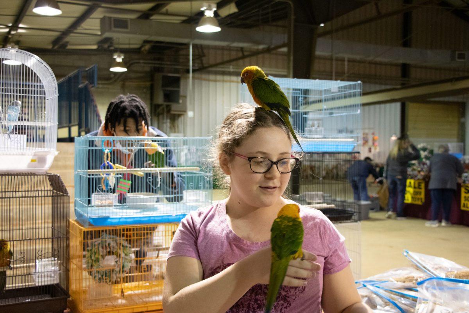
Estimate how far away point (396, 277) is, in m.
1.813
